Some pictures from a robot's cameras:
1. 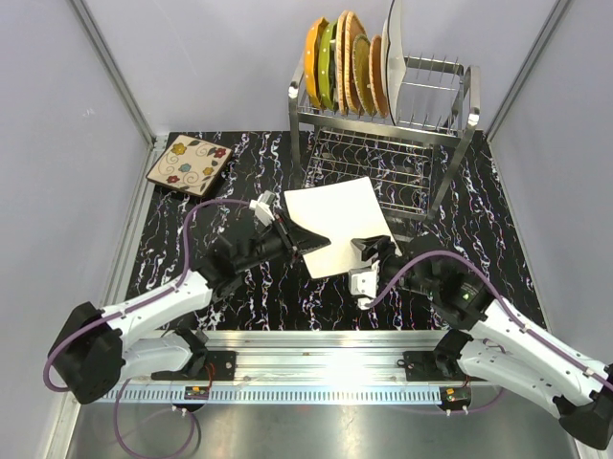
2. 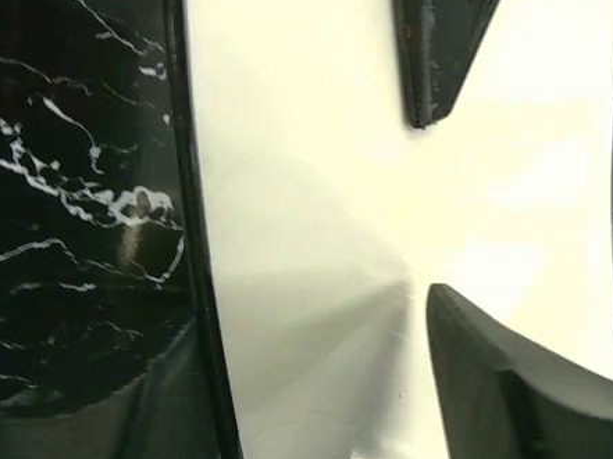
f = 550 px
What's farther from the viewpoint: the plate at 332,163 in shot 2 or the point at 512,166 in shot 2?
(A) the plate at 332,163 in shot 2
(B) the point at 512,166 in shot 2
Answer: (B) the point at 512,166 in shot 2
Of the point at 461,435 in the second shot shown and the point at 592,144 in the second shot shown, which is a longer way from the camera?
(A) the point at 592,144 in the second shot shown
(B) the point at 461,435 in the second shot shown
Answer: (A) the point at 592,144 in the second shot shown
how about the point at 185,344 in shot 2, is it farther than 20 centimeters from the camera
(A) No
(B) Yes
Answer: (A) No
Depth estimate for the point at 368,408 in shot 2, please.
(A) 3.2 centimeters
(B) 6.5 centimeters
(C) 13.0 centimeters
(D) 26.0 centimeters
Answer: (C) 13.0 centimeters
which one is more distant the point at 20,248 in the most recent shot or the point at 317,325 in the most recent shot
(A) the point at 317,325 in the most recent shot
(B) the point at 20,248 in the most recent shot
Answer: (B) the point at 20,248 in the most recent shot
